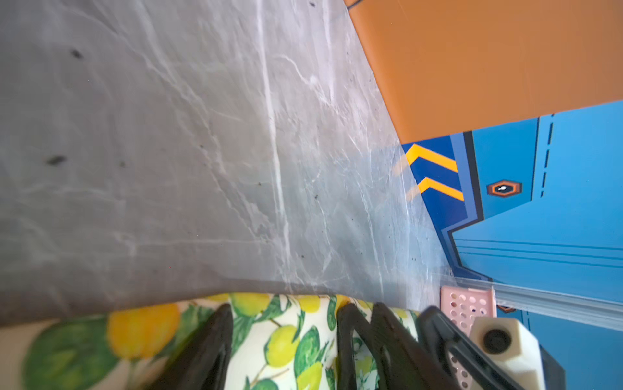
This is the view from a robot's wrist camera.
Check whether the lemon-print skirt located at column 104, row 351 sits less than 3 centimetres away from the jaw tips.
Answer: nope
